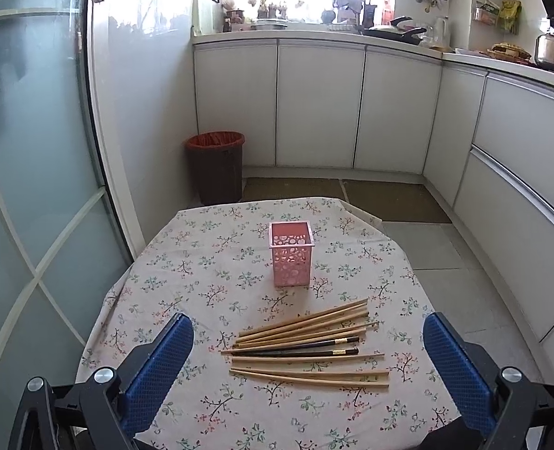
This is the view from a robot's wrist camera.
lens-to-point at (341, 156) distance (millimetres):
1408
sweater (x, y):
no sweater in this image
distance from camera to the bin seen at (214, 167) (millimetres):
1166
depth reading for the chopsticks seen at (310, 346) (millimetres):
416
